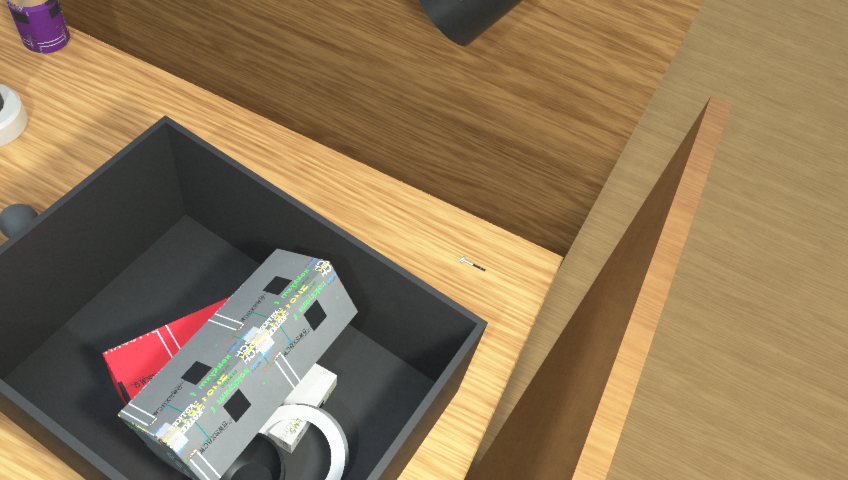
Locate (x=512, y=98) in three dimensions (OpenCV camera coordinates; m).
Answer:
(0.116, -0.186, 1.002)

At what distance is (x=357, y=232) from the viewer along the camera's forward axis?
3.132 feet

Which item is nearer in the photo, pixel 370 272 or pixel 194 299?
pixel 370 272

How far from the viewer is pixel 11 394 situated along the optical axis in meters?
0.621

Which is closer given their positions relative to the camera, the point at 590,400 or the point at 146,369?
the point at 590,400

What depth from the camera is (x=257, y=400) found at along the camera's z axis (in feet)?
2.172

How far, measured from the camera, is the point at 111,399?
0.797m

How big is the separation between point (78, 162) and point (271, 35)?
0.333m

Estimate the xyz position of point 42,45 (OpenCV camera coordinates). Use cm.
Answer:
(-51.4, -26.2, 102.8)

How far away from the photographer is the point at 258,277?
72.2 cm

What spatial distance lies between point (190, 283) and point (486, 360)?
1.159 feet

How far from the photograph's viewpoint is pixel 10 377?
79.5 cm

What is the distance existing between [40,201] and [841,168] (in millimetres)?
2198

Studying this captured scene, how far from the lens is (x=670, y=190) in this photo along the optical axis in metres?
0.684

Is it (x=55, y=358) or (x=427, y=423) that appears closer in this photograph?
(x=427, y=423)

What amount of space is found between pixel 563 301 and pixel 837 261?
2.660 ft

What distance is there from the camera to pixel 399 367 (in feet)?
2.819

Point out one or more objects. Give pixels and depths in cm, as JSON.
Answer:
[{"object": "box", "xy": [241, 365], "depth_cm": 64.2}]
